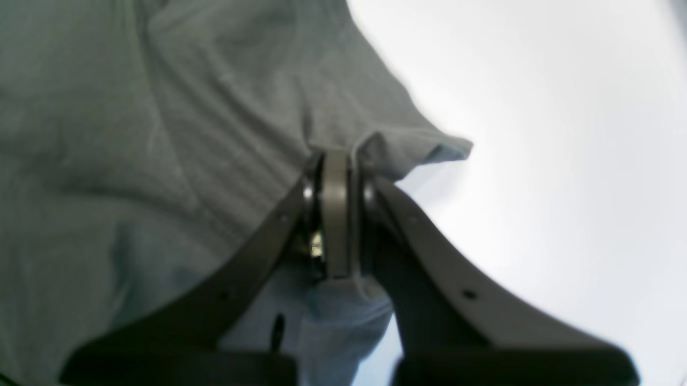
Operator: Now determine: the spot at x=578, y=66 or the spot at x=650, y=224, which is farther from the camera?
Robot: The spot at x=650, y=224, by depth.
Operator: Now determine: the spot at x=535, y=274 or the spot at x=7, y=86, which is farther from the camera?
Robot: The spot at x=535, y=274, by depth.
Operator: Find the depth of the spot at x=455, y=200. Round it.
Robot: 19 centimetres or so.
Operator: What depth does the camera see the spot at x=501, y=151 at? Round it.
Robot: It's roughly 19 centimetres from the lens.
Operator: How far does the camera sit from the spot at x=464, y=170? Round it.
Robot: About 18 centimetres.
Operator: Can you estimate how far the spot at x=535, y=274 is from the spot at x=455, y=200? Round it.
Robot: roughly 9 centimetres
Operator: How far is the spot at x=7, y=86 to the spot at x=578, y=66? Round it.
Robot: My estimate is 33 centimetres.
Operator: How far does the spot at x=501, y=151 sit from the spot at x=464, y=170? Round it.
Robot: Around 3 centimetres.
